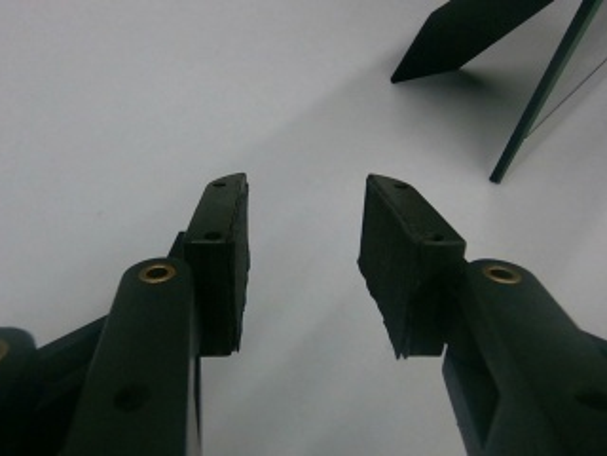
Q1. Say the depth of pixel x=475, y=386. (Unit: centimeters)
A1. 7.1 centimeters

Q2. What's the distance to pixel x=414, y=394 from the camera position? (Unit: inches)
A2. 6.0 inches

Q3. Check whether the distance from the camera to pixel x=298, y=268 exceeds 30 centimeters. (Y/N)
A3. N

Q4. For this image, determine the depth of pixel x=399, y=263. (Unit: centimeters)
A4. 8.9 centimeters

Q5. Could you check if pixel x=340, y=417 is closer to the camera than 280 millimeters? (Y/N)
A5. Y

